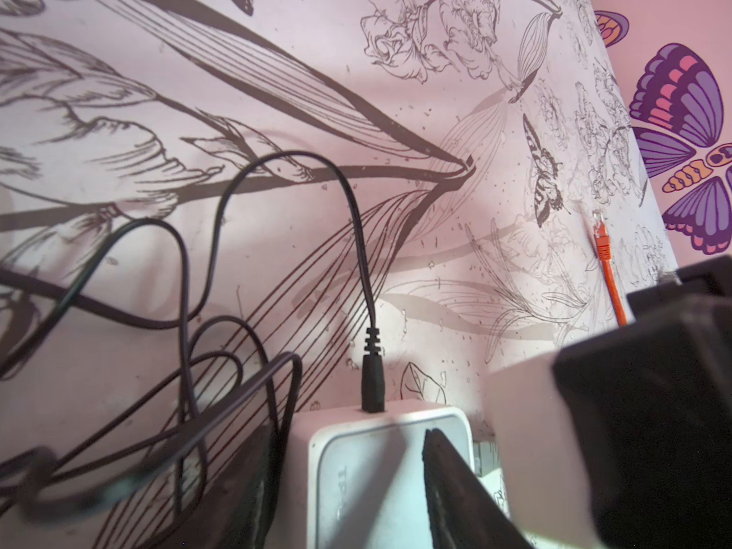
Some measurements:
Camera distance of the black power lead located at [372, 378]? A rough figure will do.
about 11 cm

Camera distance of the spot at [468, 447]? A rough figure will do.
about 11 cm

Camera distance of the spot at [368, 376]? A rough figure will do.
about 11 cm

Camera distance of the spot at [40, 166]? A rough figure will do.
about 8 cm

Camera distance of the spot at [347, 403]? A rough figure will do.
about 12 cm

